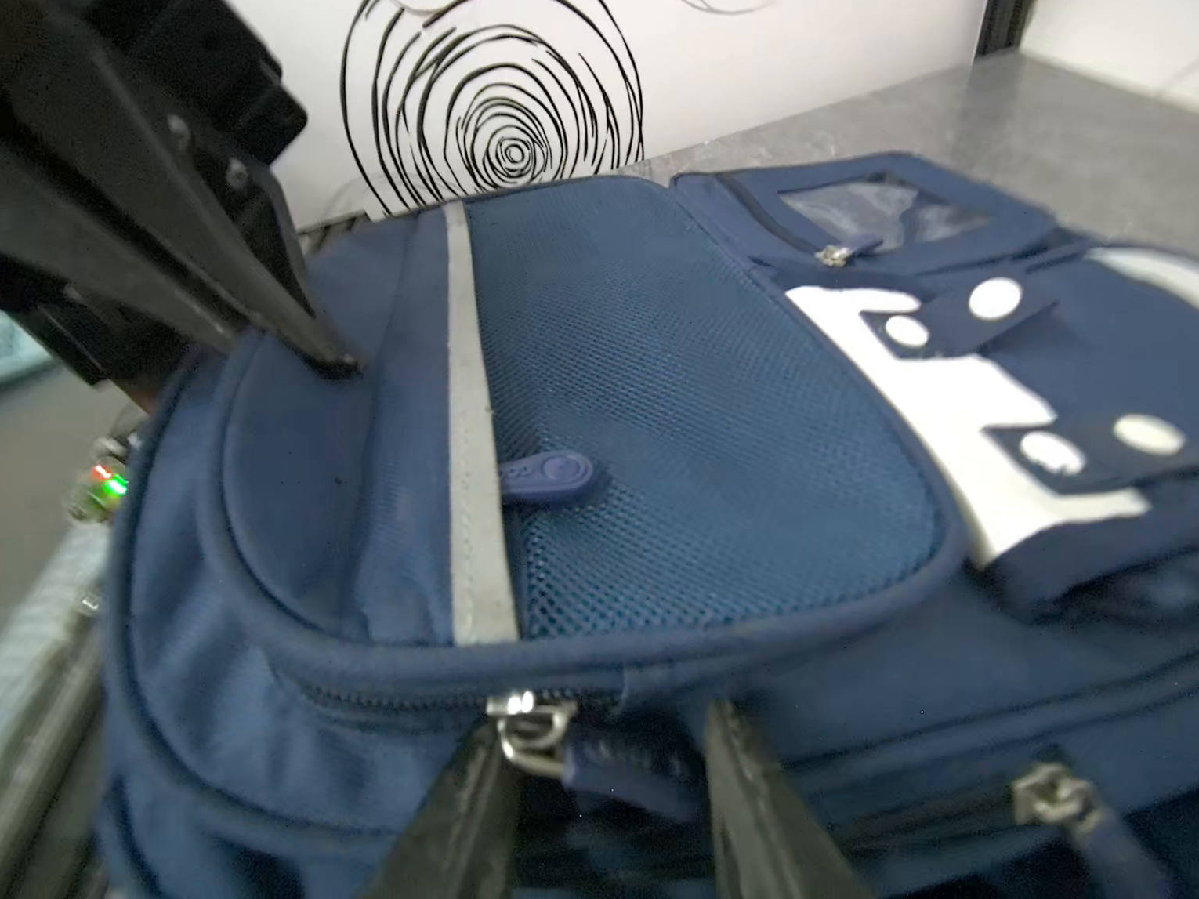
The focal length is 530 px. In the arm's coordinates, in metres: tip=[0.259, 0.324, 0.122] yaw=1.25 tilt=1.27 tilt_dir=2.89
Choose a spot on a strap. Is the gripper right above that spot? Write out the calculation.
Strap: pixel (477, 538)
Where the gripper would land: (603, 724)
Gap right in the picture ≈ -0.021 m
Gap up in the picture ≈ 0.027 m
Picture right, in the arm's axes = (cos(yaw), sin(yaw)) = (cos(1.25), sin(1.25)) = (0.315, 0.949)
Picture up, in the arm's axes = (-sin(yaw), cos(yaw)) = (-0.949, 0.315)
Move = gap right × picture right + gap up × picture up = -0.021 × (0.315, 0.949) + 0.027 × (-0.949, 0.315) = (-0.032, -0.011) m
New position = tip + move = (0.259, 0.324) + (-0.032, -0.011) = (0.227, 0.313) m
Distance to move = √((-0.032)² + (-0.011)²) = 0.034 m
Lined up (within 0.02 m)? 0.034 ≥ 0.02, so no
